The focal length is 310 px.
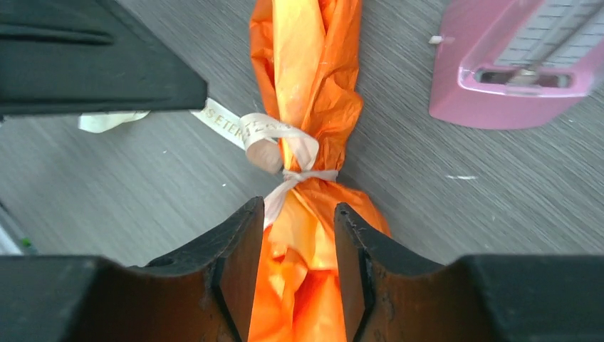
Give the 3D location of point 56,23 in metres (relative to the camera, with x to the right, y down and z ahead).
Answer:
(-0.077, -0.046, 0.095)

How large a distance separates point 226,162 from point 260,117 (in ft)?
0.35

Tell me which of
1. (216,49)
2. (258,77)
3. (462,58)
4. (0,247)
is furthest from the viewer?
(0,247)

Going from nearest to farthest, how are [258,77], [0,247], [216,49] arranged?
[258,77], [216,49], [0,247]

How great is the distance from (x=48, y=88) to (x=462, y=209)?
0.922 ft

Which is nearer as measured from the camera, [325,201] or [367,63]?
[325,201]

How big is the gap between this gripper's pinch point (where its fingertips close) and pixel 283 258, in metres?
0.09

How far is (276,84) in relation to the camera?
231 millimetres

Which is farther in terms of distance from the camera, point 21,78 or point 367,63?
point 367,63

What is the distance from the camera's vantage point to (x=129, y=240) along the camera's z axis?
0.33 metres

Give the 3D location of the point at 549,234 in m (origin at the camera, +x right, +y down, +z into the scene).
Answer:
(0.202, 0.051, 0.250)

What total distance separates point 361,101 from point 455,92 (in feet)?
0.23

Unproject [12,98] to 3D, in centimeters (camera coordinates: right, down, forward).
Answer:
(-8.6, -2.2, 9.1)

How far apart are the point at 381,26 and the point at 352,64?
0.267 ft

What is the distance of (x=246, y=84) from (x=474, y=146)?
0.22 m

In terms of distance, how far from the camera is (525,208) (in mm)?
255

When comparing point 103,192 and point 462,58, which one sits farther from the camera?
point 103,192

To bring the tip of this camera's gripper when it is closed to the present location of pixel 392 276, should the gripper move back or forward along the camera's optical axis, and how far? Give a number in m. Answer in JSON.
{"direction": "back", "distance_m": 0.097}

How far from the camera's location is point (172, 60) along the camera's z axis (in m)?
0.11

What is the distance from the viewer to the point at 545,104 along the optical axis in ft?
0.68

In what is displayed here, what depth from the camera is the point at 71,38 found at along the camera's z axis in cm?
9.7

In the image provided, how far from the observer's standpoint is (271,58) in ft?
0.89

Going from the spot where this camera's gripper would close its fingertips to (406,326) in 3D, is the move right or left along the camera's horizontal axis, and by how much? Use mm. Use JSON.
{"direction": "right", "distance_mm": 21}

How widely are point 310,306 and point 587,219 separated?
0.23 m

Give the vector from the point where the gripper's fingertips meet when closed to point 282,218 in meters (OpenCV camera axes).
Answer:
(-0.012, 0.016, 0.070)

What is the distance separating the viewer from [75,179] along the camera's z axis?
1.149ft

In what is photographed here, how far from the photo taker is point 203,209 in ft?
1.03
